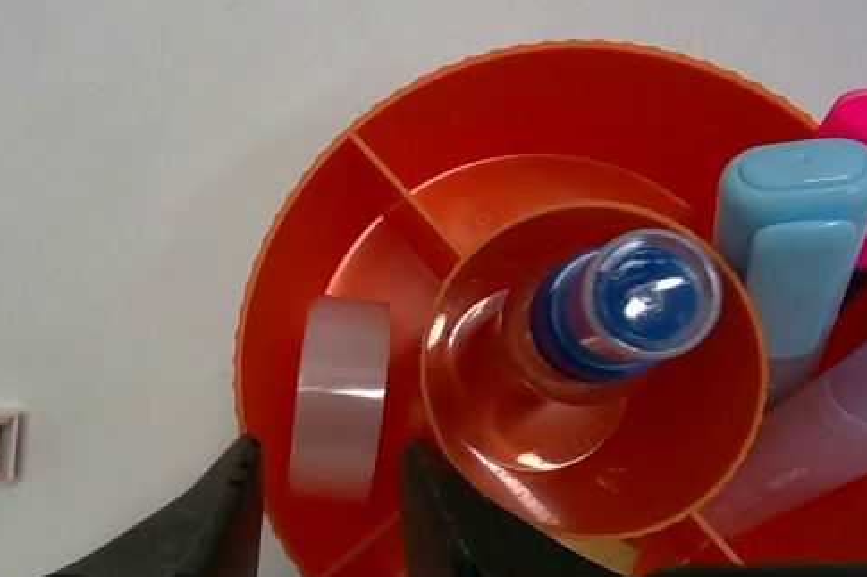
From the end effector fingertips to the light blue tube at (798, 240) it is 3.7 inches.
From the end effector fingertips to the orange tub at (299, 233) it is 2.2 inches.
From the end effector fingertips to the blue-capped bottle at (631, 306) it is 3.0 inches.
